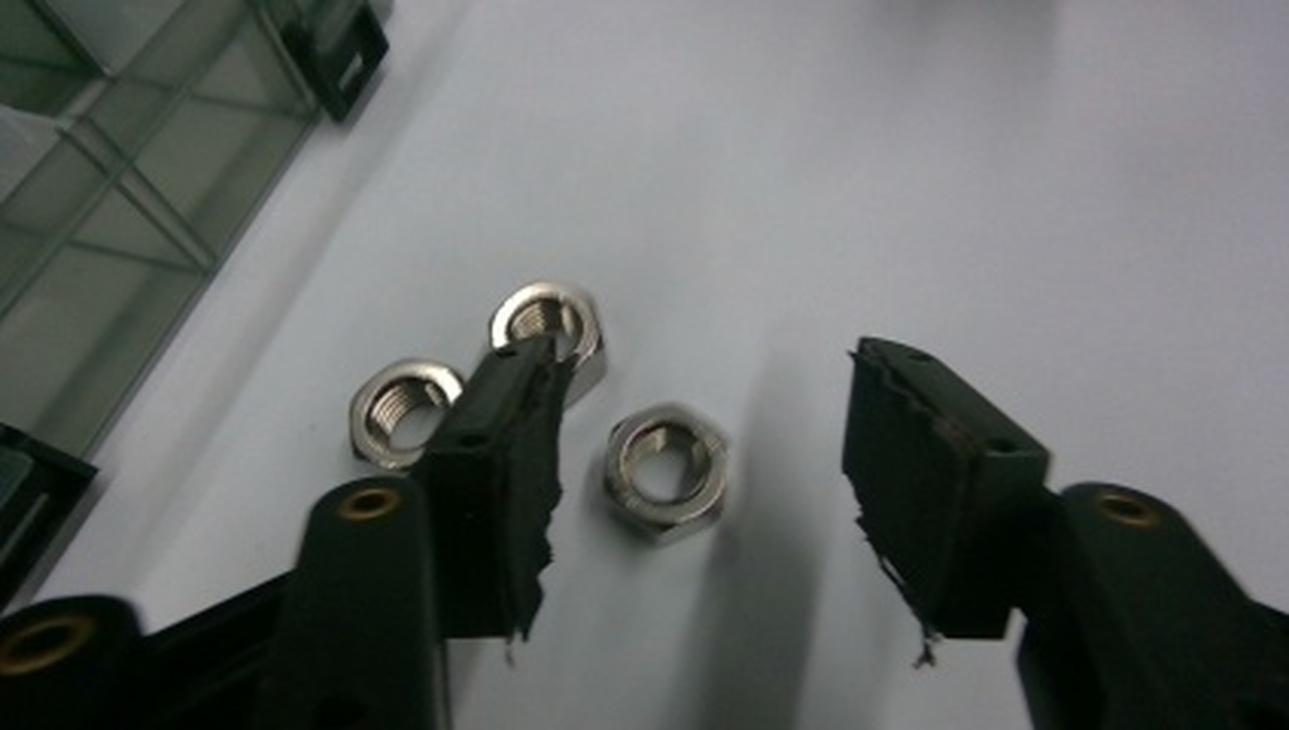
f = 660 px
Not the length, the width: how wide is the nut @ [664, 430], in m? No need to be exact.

0.02 meters.

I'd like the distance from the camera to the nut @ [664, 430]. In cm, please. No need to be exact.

12 centimeters.

